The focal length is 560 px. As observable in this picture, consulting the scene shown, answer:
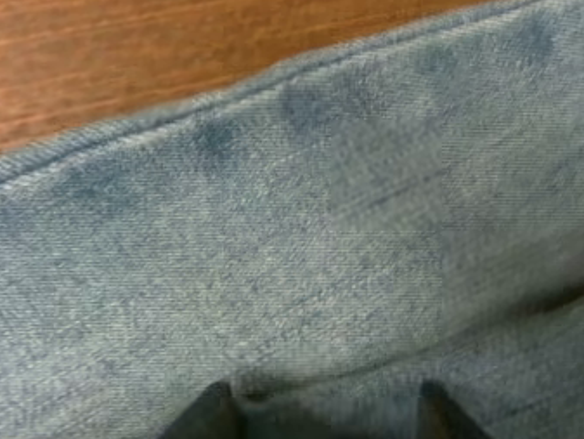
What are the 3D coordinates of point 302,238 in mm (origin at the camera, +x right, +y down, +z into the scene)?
(2, 4, 107)

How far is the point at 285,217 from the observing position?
0.107 m

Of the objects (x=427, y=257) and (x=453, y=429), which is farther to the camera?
(x=427, y=257)

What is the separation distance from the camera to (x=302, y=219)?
4.22 inches

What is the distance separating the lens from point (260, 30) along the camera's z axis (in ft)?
0.369

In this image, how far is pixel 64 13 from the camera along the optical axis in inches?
4.34

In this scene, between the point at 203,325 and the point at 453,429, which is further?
the point at 203,325

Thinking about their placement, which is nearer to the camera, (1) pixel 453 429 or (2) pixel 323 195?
(1) pixel 453 429

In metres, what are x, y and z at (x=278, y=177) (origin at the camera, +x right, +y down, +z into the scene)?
(-0.002, -0.008, 0.107)

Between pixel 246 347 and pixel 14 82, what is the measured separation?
66mm

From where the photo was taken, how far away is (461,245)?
0.109 metres

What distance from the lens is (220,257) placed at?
106 mm

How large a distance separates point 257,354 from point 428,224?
0.134 feet

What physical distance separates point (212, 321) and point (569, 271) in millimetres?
71

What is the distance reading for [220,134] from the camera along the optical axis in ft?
0.353

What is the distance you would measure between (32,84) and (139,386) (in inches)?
2.35

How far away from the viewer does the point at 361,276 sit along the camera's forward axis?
10.7cm

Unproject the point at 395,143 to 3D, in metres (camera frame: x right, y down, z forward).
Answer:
(0.021, -0.015, 0.109)

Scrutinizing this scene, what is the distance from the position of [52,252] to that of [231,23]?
0.181 feet

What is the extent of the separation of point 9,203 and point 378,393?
0.076 metres

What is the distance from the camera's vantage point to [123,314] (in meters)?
0.105
